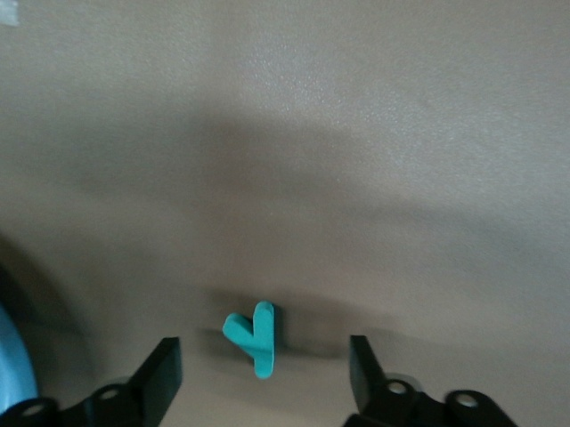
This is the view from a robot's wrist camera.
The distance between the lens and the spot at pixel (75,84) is 14.1 centimetres.
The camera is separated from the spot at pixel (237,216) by 15.0 centimetres.
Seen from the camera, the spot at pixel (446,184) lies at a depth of 14.1 centimetres.
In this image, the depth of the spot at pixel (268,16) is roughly 13.1 centimetres.
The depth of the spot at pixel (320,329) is 16.0 centimetres.
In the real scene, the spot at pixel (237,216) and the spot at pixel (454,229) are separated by 9.3 centimetres, point to point.
